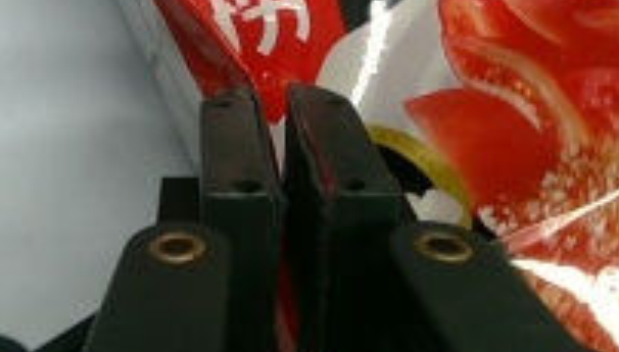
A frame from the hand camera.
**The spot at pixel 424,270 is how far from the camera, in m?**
approximately 0.072 metres

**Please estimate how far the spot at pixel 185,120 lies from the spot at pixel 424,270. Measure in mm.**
approximately 66 millimetres

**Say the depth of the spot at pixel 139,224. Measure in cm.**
approximately 12.7 centimetres

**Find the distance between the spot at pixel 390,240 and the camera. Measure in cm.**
approximately 7.6 centimetres

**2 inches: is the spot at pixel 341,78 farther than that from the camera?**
yes

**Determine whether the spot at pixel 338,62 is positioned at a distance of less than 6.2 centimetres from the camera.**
no

